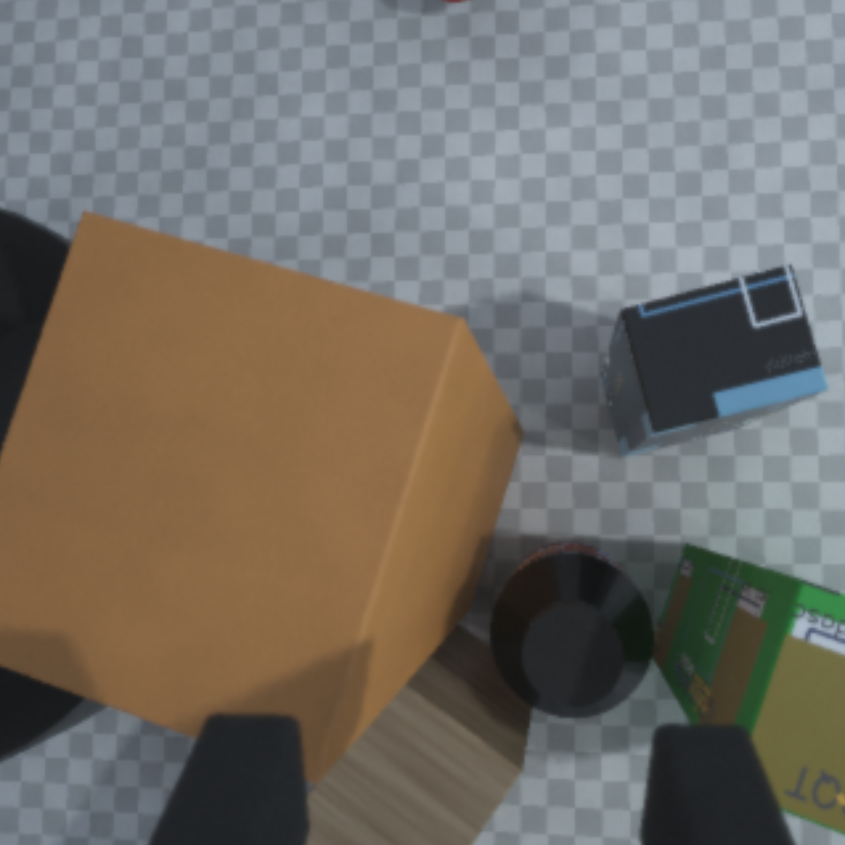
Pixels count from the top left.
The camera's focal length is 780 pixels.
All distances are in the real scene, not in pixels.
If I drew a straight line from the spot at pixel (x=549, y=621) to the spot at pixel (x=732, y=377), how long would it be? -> 3.6in
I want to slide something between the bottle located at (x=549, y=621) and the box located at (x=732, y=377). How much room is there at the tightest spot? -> 1.7in
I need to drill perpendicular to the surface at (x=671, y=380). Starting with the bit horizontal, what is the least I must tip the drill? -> 90 degrees
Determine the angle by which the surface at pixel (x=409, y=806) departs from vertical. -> 90 degrees
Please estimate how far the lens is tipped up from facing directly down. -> 12 degrees
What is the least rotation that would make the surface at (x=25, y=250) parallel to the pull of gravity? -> 6 degrees
